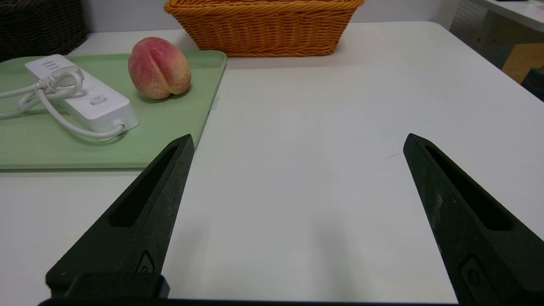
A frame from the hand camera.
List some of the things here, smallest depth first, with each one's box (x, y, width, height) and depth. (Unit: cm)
1. white power strip: [25, 54, 114, 78]; 29.4 cm
2. green tray: [0, 51, 226, 118]; 30.7 cm
3. peach: [128, 37, 63, 62]; 32.2 cm
4. orange wicker basket: [165, 0, 200, 57]; 40.8 cm
5. dark brown wicker basket: [0, 0, 88, 62]; 42.9 cm

